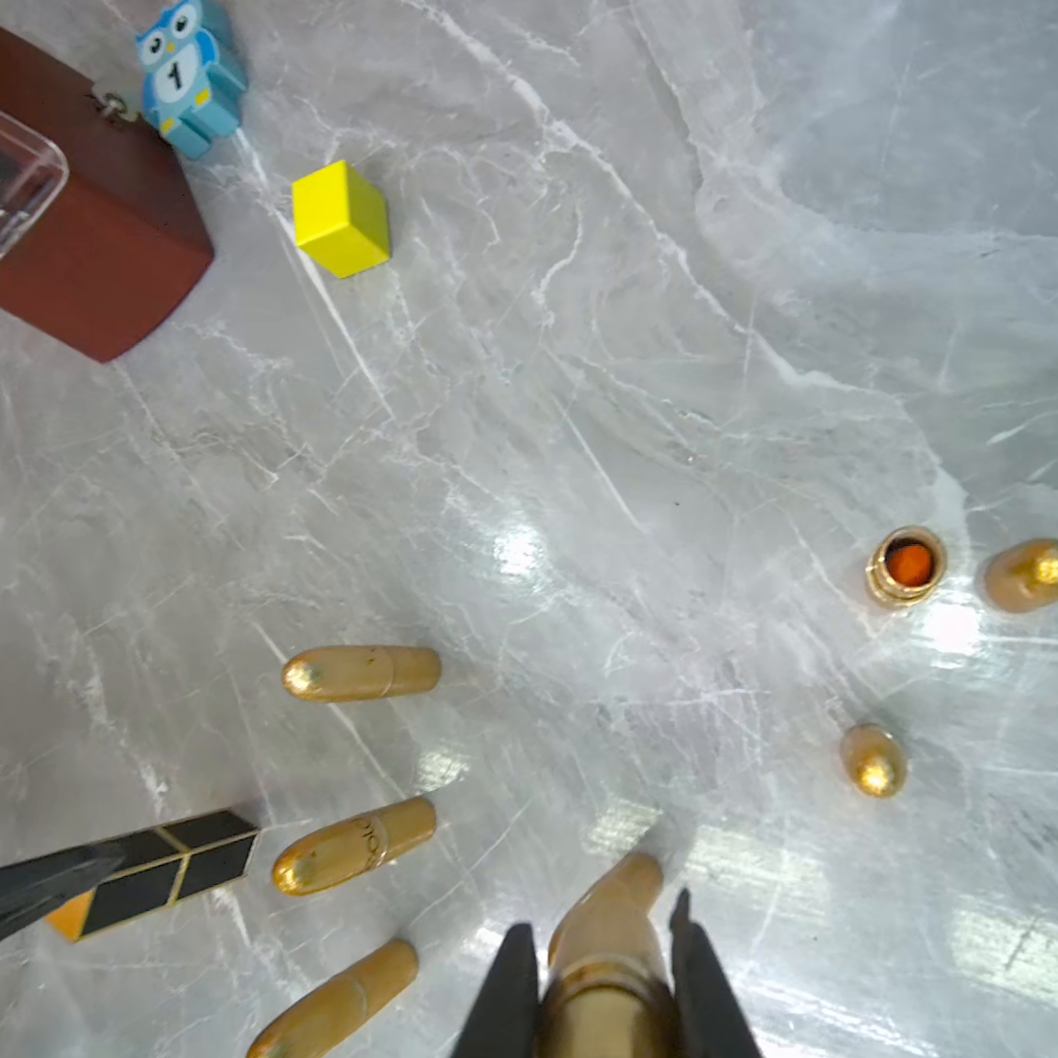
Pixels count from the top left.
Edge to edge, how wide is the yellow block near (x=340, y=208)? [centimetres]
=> 4.3 cm
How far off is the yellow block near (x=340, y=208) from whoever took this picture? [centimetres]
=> 28.7 cm
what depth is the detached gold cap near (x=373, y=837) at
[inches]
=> 9.4 in
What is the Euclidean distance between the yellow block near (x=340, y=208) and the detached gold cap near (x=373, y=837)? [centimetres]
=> 24.3 cm
